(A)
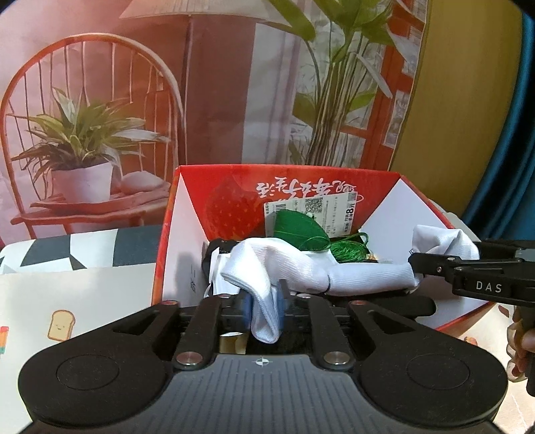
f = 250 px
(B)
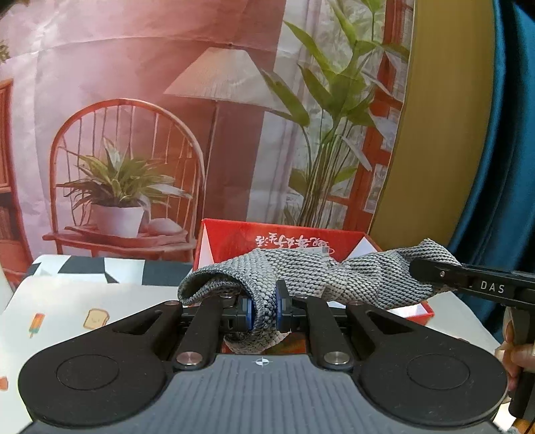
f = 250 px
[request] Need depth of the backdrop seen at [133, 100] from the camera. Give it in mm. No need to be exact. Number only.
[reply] 430
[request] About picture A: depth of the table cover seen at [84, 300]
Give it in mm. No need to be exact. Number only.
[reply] 249
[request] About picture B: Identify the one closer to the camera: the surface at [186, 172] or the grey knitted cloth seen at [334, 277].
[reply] grey knitted cloth seen at [334, 277]
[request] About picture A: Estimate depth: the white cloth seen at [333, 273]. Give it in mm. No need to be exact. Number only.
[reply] 169
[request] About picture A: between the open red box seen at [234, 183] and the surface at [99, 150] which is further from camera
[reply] surface at [99, 150]
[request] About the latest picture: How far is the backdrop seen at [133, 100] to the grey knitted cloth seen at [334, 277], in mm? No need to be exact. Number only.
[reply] 512
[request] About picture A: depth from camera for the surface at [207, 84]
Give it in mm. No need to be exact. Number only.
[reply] 368
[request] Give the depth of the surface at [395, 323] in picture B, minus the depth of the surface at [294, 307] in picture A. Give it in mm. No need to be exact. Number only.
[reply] -24
